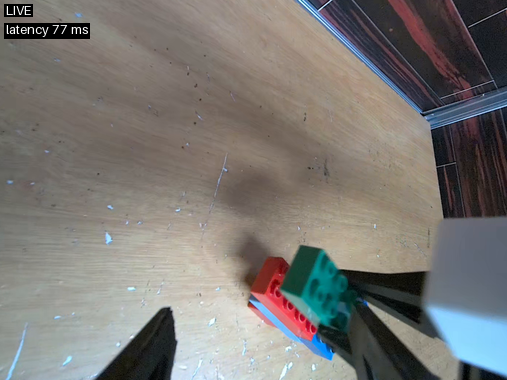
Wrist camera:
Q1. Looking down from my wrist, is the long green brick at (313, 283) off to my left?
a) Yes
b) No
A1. b)

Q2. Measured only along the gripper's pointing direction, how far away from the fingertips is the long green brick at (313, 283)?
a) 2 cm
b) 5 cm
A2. b)

